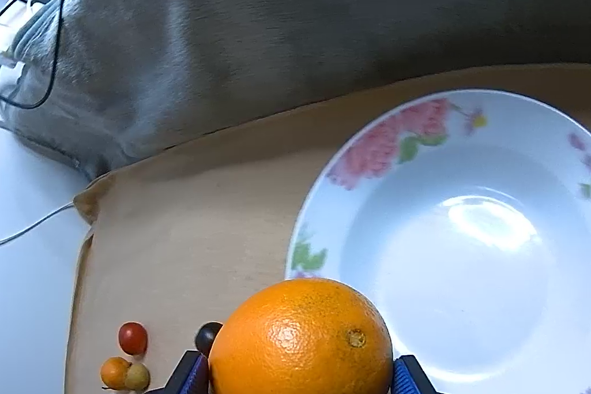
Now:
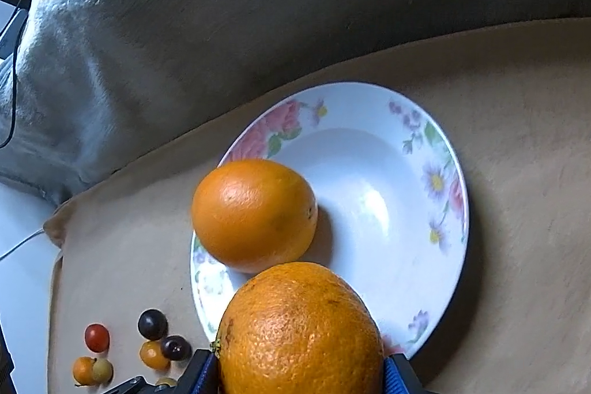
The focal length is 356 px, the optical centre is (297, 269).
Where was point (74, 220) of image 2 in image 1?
[109, 197]
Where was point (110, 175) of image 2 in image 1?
[163, 151]
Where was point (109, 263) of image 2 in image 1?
[154, 254]
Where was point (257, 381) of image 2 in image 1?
moved
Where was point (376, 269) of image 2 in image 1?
[531, 327]
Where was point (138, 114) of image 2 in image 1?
[223, 83]
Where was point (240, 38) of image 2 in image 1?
[391, 10]
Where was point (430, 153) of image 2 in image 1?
out of view
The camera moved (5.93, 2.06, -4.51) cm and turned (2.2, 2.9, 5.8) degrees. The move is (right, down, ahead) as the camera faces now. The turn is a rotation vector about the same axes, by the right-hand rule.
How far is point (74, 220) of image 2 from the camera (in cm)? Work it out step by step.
In image 1: (109, 197)
Lens distortion: too large to triangulate
Depth by eye ≈ 47.5 cm
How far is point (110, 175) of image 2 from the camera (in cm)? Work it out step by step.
In image 1: (163, 151)
Lens distortion: too large to triangulate
Depth by eye ≈ 37.9 cm
